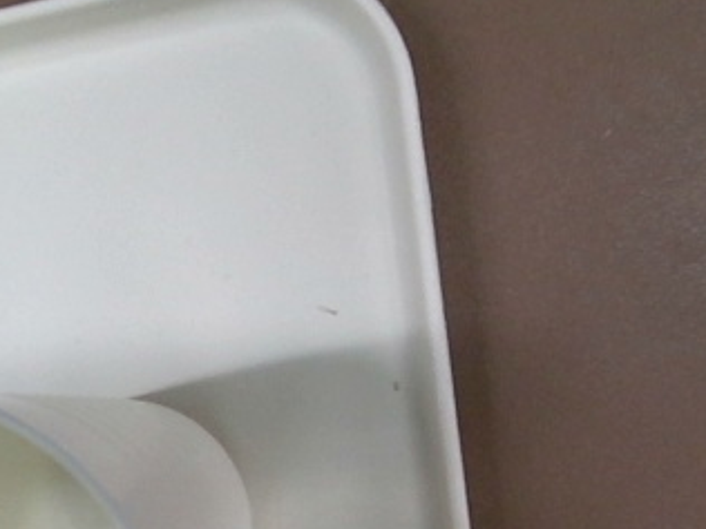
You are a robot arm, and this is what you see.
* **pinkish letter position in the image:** No pinkish letter in view
* **can see the tray:** YES
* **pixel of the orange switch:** Orange switch not visible
